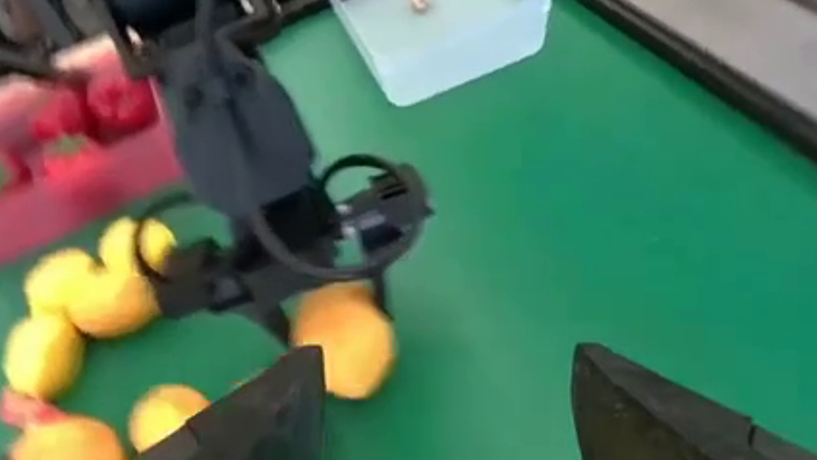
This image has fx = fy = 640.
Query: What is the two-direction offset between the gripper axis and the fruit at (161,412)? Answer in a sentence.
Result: To center the fruit at (161,412) on the tool axis, the gripper moves 16.9 centimetres to the left and 18.8 centimetres down.
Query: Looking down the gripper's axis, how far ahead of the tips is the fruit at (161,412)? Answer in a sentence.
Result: For the fingertips to be even with the fruit at (161,412), the arm must advance 27.3 centimetres.
